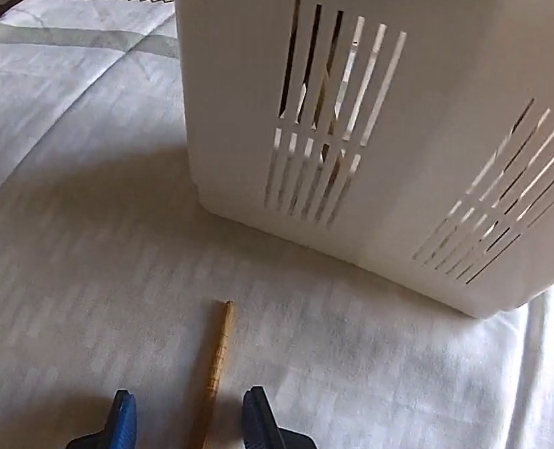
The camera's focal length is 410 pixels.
Need to know if the holder at column 419, row 86 is further from the camera than point column 413, row 413. Answer yes or no. No.
how far away is point column 253, row 62 from the camera in this shot
Report lengths in inches. 3.8 inches.
So how far away from us is point column 53, row 239 in this picture (inches)? 5.7 inches.
What's the spatial distance between the holder at column 419, row 86 and point column 53, row 239 (inches)? 5.4 inches.
Compare the depth of point column 71, row 128 and point column 219, row 80. Which is farther? Point column 71, row 128.
Work out how far point column 506, row 171 is from the camera's viewpoint. Report lengths in inches. 3.6 inches.
Range to point column 118, row 389 (inches)? 4.6 inches.
